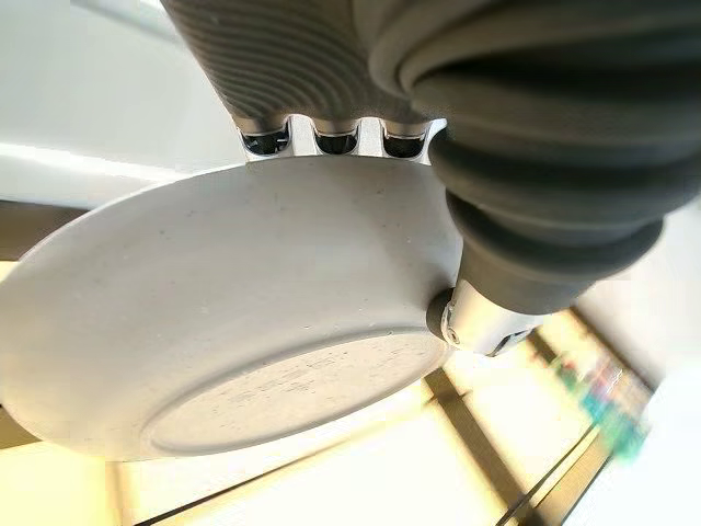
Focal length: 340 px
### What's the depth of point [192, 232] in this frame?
8.7 centimeters

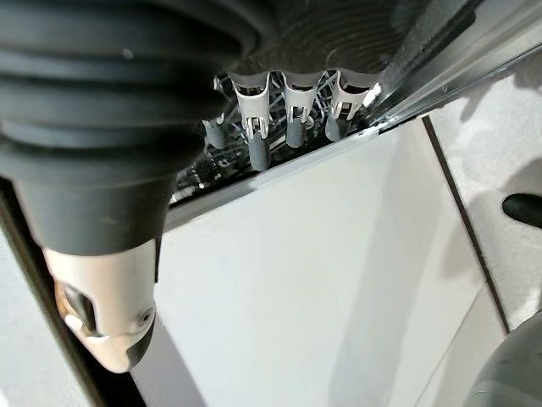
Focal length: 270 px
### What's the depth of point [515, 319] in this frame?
70.8 centimeters

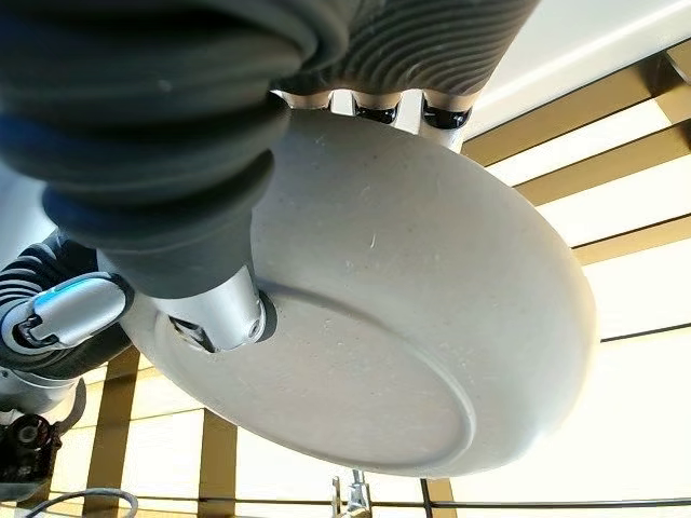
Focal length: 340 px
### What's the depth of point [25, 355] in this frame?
17.4 centimeters

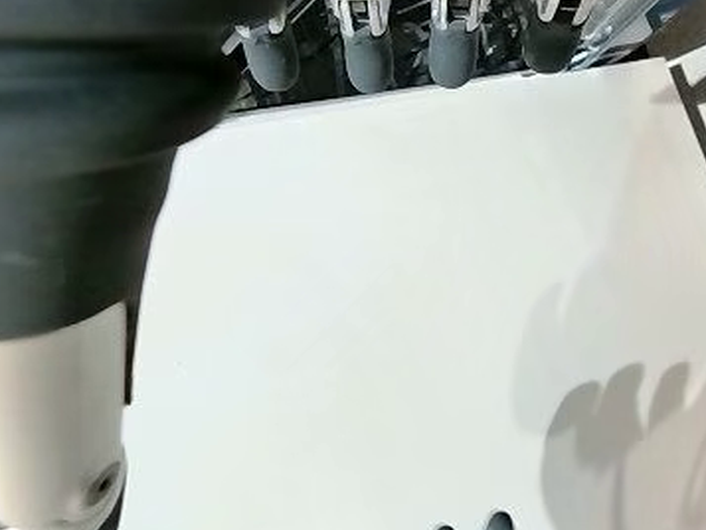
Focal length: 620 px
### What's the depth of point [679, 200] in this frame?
62.0 centimeters

